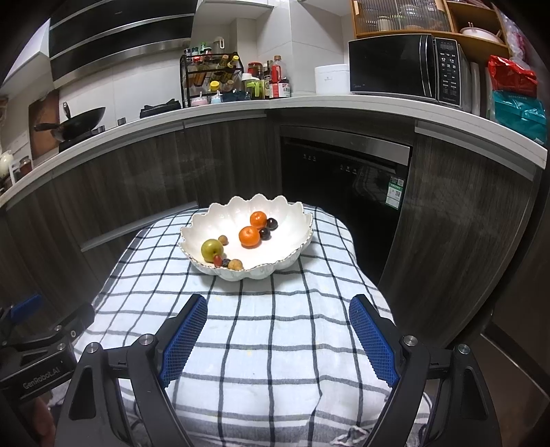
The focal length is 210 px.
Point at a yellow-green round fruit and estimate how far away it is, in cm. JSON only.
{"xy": [212, 247], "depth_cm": 41.0}
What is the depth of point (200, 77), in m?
0.88
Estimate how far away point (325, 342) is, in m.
0.27
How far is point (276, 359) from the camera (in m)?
0.25
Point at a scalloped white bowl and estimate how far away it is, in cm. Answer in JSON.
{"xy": [199, 231], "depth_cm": 47.7}
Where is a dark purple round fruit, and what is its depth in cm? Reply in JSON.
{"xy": [264, 233], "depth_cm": 48.3}
